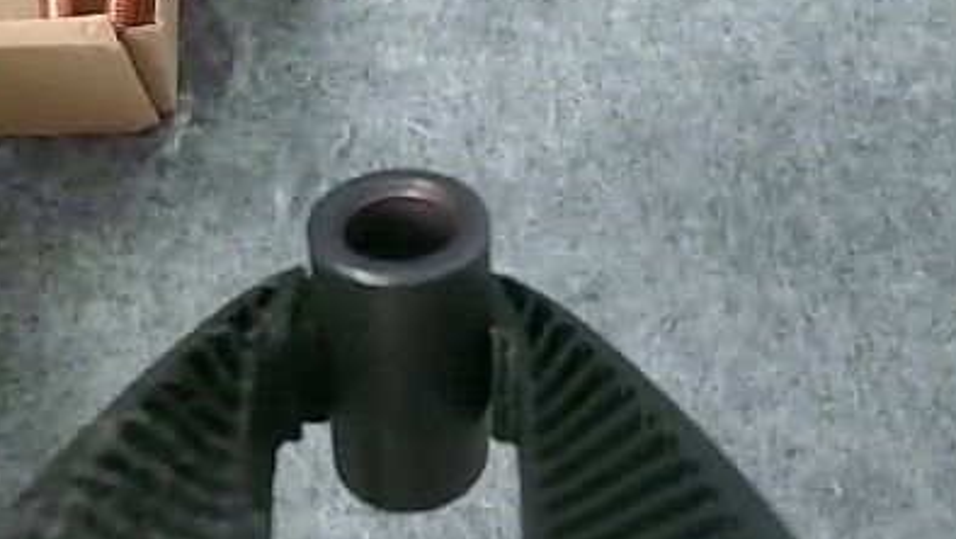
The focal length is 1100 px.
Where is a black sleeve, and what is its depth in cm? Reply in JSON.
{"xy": [406, 409], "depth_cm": 12.3}
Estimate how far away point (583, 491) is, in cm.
10.0
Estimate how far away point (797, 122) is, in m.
0.303
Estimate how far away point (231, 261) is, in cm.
28.1
